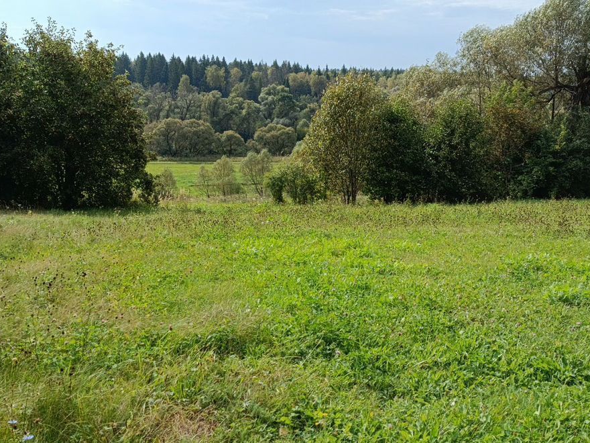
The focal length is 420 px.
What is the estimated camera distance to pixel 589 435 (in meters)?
3.40

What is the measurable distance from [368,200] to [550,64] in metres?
12.9

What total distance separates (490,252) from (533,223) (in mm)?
4197

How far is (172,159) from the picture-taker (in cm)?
7750

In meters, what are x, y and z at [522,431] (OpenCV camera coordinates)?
(1.87, 1.72, 3.42)

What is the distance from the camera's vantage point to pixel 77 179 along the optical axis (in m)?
17.3

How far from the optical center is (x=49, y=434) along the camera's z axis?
10.1 ft

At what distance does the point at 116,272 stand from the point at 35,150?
11578 mm

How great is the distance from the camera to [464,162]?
67.2 ft

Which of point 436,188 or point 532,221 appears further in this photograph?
point 436,188

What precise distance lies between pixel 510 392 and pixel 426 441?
1.24 meters

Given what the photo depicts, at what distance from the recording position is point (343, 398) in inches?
151

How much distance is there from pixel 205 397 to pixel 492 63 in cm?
2694

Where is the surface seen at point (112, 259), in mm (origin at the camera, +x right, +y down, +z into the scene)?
(-3456, 717, 7863)

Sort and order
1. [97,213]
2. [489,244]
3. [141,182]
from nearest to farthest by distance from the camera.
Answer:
[489,244], [97,213], [141,182]

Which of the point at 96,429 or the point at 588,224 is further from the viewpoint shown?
the point at 588,224

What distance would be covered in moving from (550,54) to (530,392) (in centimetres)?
2466

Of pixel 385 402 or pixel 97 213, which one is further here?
pixel 97 213

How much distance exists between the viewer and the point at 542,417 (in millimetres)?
3594

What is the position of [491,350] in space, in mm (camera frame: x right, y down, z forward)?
(2173, 1430, 4605)

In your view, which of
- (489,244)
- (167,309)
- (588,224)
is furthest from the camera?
(588,224)

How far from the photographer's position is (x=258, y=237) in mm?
10117

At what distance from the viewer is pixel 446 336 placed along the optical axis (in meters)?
4.92
